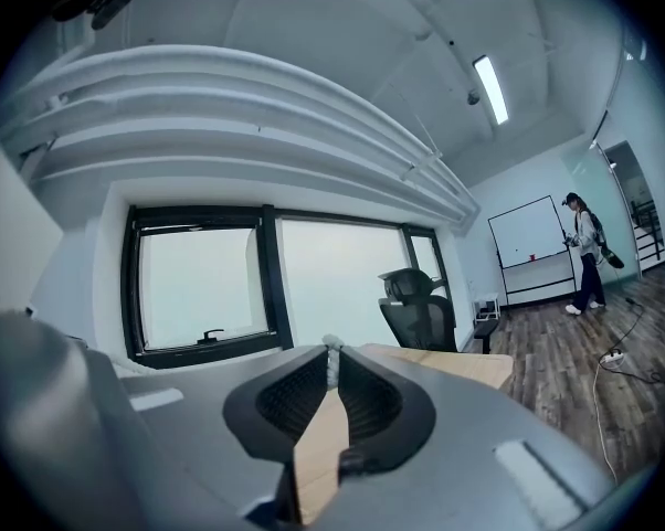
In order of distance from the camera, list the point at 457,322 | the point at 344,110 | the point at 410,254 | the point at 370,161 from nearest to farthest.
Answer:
the point at 344,110, the point at 370,161, the point at 410,254, the point at 457,322

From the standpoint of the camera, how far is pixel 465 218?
8.567 feet

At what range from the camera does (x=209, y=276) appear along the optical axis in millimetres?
888

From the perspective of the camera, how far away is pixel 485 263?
7.744 feet

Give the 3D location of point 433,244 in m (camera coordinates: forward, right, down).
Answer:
(2.439, 1.636, -0.341)

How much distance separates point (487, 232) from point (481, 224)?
0.19 metres

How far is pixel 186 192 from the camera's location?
728 millimetres

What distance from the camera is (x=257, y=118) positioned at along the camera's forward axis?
61.8cm

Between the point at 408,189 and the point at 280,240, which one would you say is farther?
the point at 408,189

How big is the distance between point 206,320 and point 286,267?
0.62 meters

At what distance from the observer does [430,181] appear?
148.5 centimetres

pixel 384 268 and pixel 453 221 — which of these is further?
pixel 453 221

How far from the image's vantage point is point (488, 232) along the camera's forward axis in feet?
7.47

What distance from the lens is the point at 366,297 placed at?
1.46m

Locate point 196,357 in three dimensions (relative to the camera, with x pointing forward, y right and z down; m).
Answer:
(0.698, -0.751, 0.504)

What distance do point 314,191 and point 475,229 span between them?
3.12 meters

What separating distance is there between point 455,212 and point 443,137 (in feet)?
4.39

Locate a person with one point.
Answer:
(583, 255)
